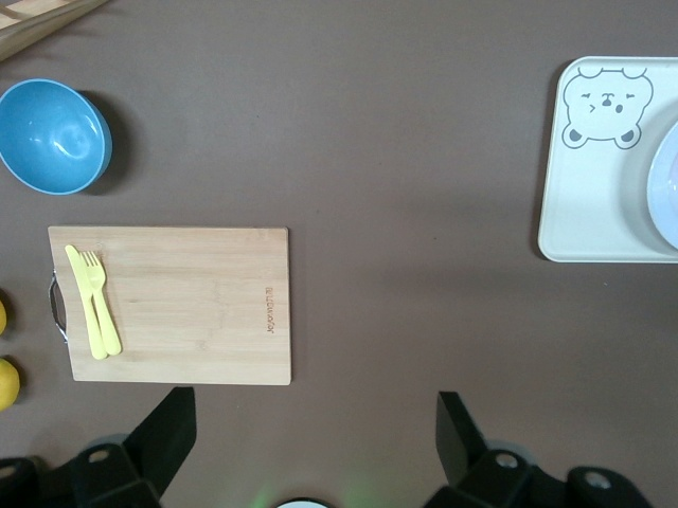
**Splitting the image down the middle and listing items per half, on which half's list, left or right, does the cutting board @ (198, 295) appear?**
left

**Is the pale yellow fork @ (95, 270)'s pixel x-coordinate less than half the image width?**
yes

